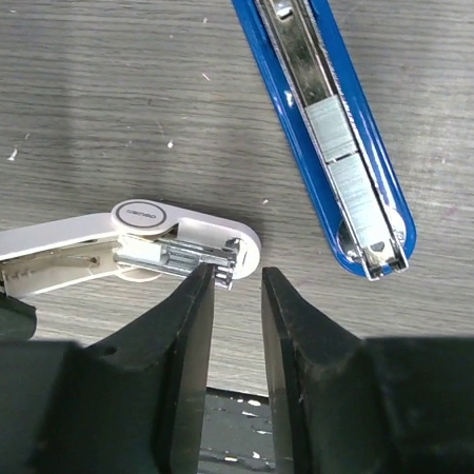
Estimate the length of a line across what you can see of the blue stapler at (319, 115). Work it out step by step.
Real size ≈ 3.3 cm
Endpoints: (284, 130), (364, 98)
Size in the image = √((364 − 284)² + (130 − 98)²) = 86 px
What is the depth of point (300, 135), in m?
0.17
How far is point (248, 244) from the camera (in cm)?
18.2
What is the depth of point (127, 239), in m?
0.17
